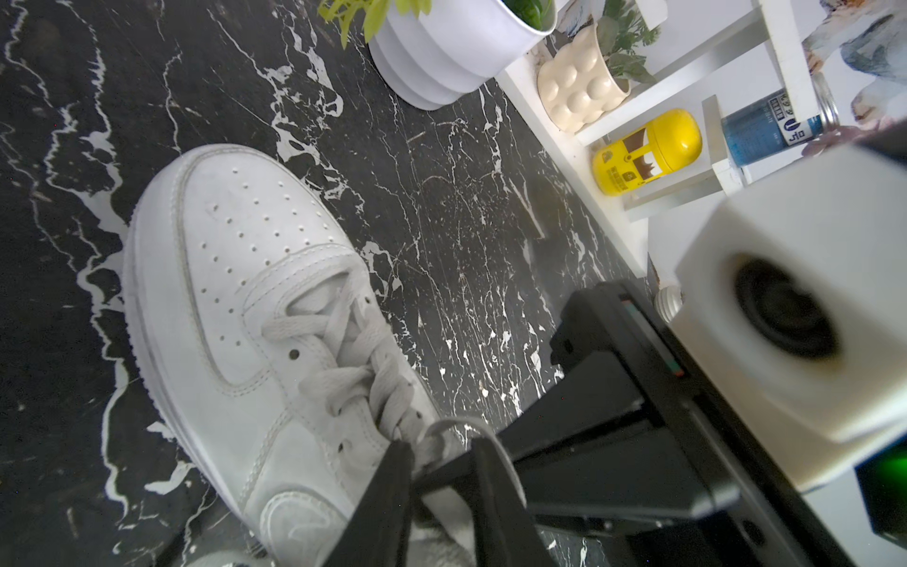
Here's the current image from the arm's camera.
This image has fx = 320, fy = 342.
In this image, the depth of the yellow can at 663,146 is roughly 16.0 inches.
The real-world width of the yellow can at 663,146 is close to 2.6 inches.
